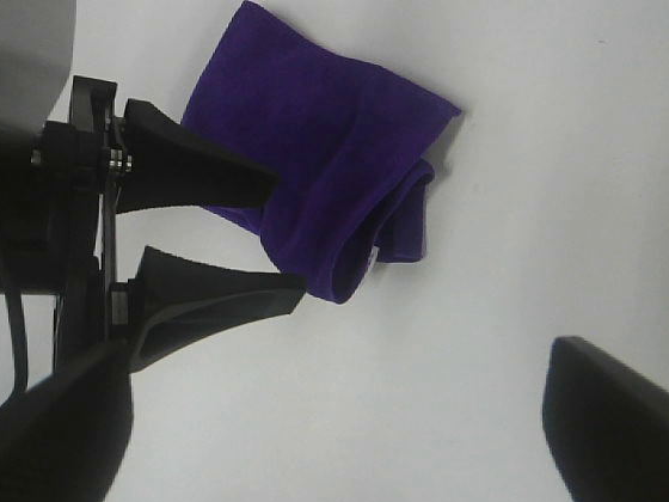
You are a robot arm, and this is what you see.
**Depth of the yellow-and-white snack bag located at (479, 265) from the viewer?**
I don't see a yellow-and-white snack bag.

